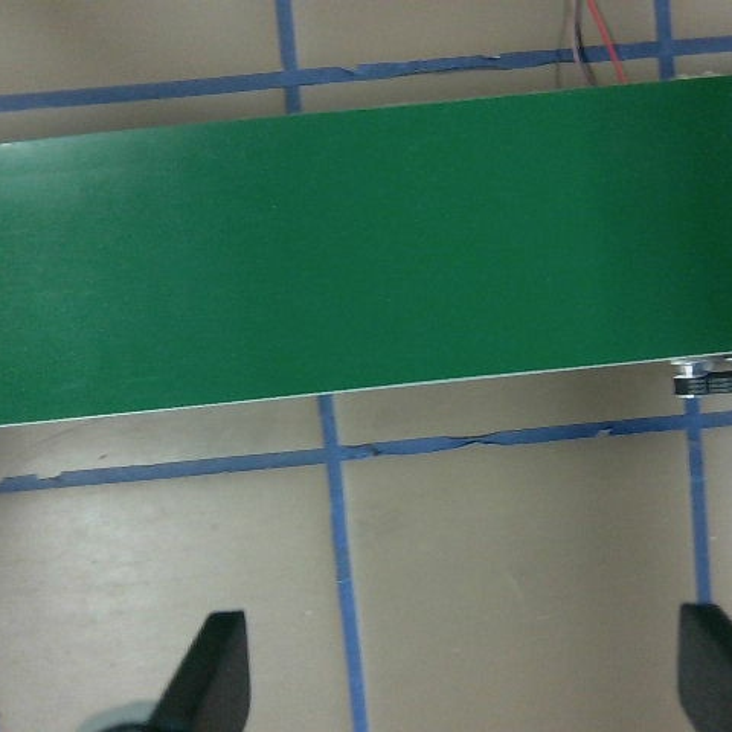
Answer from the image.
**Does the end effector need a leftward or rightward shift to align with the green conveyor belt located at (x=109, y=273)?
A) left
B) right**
A

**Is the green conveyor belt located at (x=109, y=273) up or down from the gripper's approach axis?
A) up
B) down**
A

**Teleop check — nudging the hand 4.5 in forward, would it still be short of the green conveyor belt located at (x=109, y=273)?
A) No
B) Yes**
B

